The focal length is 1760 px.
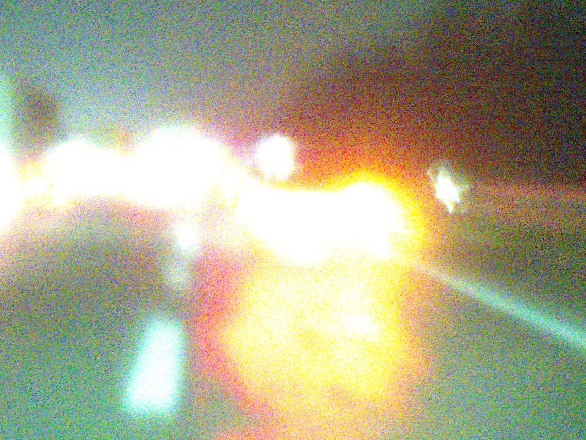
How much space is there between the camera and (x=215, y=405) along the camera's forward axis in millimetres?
11411

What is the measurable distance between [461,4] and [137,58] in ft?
14.6

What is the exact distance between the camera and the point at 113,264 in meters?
23.9

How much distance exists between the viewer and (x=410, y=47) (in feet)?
78.5

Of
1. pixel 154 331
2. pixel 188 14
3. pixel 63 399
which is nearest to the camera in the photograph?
pixel 63 399

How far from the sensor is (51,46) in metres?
23.7

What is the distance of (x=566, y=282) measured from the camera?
2393cm

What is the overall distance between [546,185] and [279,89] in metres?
3.90

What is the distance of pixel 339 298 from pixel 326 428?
13.7m

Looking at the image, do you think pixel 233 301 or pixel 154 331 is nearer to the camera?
pixel 154 331

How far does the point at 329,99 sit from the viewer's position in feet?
78.5

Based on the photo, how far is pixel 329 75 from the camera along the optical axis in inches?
942

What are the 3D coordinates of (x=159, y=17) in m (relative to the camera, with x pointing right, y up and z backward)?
(-1.80, 2.72, -23.84)

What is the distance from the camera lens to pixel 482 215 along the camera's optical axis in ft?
79.2

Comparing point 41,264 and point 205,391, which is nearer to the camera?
point 205,391

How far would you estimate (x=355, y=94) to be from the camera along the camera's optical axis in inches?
942

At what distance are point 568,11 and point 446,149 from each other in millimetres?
2482

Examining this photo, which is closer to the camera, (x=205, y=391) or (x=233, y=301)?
(x=205, y=391)

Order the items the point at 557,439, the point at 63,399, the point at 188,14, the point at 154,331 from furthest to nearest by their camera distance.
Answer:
1. the point at 188,14
2. the point at 154,331
3. the point at 63,399
4. the point at 557,439

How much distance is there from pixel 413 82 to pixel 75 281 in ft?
17.4

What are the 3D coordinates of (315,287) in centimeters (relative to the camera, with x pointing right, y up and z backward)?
(31, -91, -2425)

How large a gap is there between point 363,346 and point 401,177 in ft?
7.74

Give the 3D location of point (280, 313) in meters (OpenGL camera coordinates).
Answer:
(-0.18, -1.27, -24.14)
